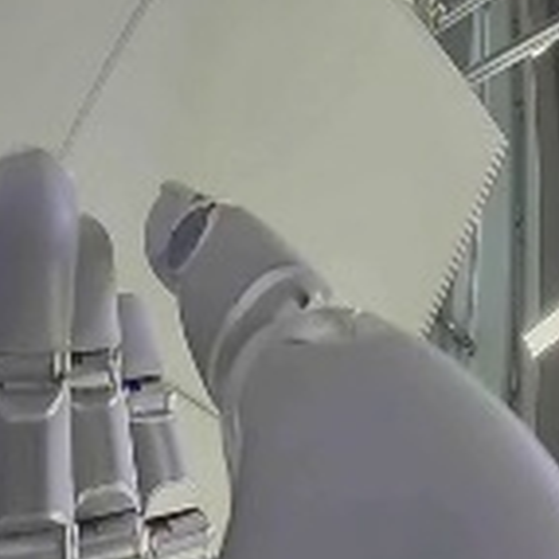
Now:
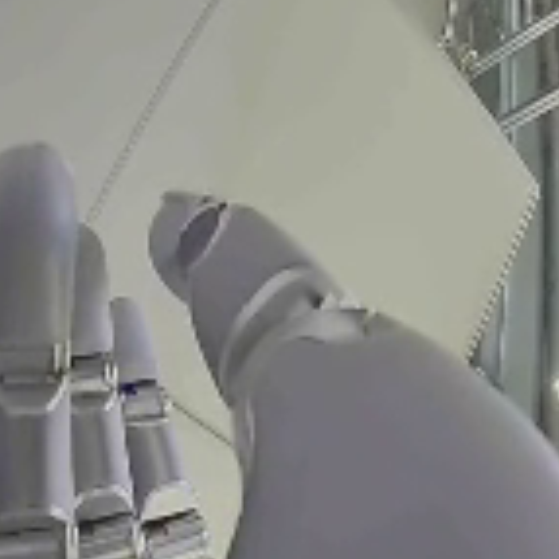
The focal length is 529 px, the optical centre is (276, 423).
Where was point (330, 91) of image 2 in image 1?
[291, 45]
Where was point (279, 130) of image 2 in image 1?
[239, 85]
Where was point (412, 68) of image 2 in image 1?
[375, 20]
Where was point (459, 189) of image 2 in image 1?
[423, 142]
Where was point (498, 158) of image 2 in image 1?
[465, 113]
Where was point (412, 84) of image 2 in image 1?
[375, 36]
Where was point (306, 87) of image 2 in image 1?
[267, 41]
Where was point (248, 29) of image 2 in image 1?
out of view
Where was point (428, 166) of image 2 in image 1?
[391, 118]
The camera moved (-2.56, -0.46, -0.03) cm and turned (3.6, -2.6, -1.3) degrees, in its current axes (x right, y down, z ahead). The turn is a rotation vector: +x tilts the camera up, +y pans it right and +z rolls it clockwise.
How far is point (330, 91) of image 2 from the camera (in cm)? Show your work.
In image 1: (291, 45)
Lens distortion: too large to triangulate
Estimated depth ≈ 116.5 cm
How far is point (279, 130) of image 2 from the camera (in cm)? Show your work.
In image 1: (239, 85)
Lens distortion: too large to triangulate
Estimated depth ≈ 116.2 cm
